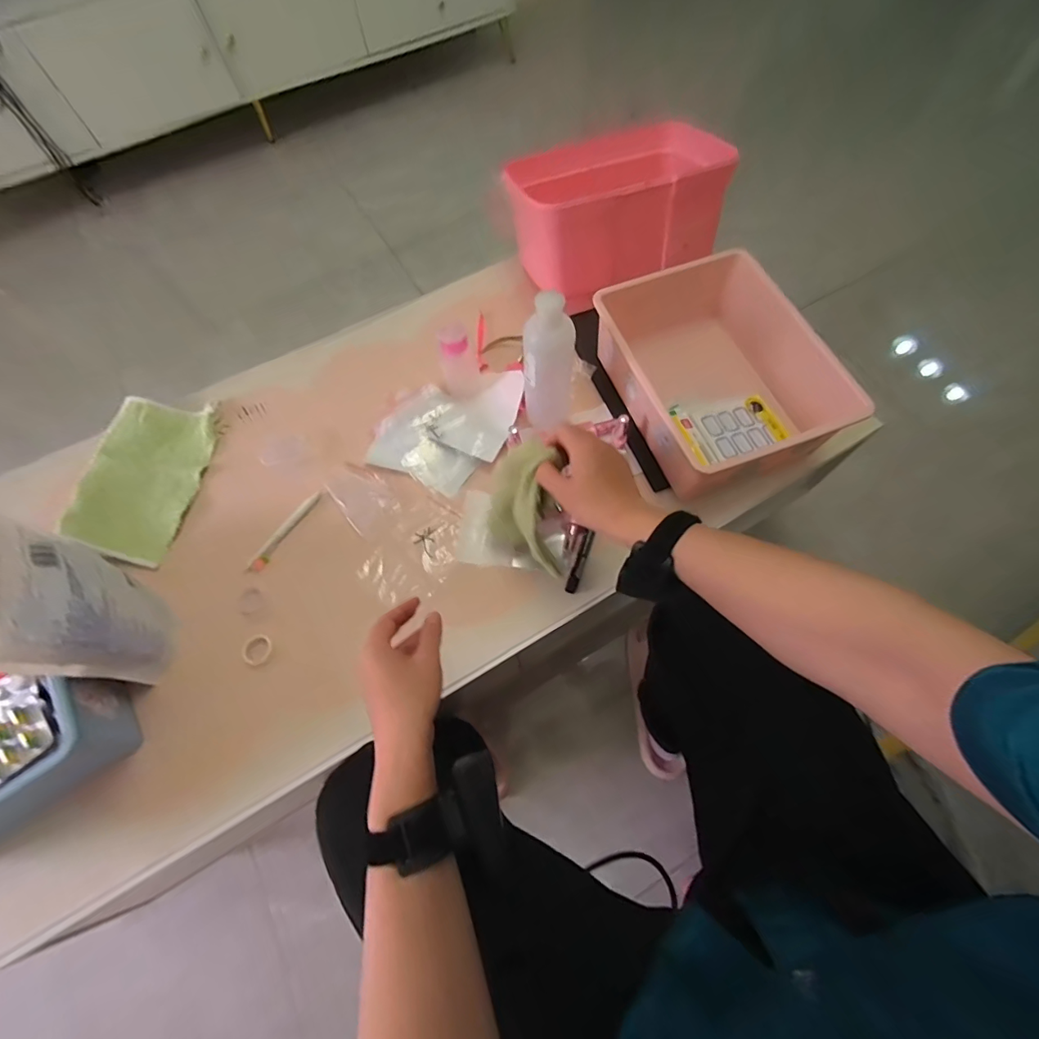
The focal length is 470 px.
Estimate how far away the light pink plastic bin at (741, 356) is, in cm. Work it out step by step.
Opposite edges: (676, 266), (783, 465)
True size ~ 31.3 cm
Size in pixels = sqrt((783 - 676)**2 + (465 - 266)**2) = 226 px
Distance = focal length * true size / size in pixels = 470 * 31.3 / 226 = 65.1 cm
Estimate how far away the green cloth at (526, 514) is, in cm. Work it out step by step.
Opposite edges: (537, 437), (531, 560)
True size ~ 13.8 cm
Size in pixels = sqrt((537 - 531)**2 + (560 - 437)**2) = 123 px
Distance = focal length * true size / size in pixels = 470 * 13.8 / 123 = 52.7 cm
